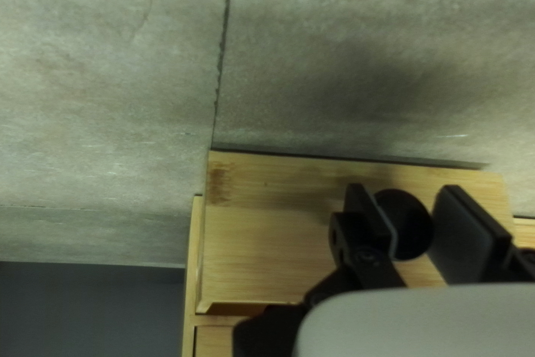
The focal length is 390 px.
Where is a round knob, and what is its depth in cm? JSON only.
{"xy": [410, 231], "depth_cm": 15.6}
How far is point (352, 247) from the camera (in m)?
0.122
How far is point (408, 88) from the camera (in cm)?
14.6
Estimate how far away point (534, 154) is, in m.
0.198
